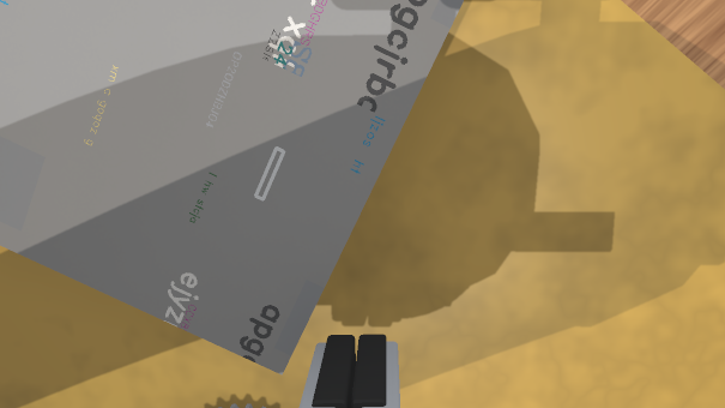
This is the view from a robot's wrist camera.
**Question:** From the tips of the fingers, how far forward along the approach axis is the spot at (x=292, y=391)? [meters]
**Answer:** 0.024m.

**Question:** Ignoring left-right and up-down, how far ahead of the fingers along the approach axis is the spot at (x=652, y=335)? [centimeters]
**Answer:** 1.8cm.

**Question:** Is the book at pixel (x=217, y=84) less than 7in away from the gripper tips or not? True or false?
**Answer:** True.

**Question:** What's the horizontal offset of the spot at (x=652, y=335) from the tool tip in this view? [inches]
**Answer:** 3.7in to the right.

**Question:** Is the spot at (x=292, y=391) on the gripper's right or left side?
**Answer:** Left.

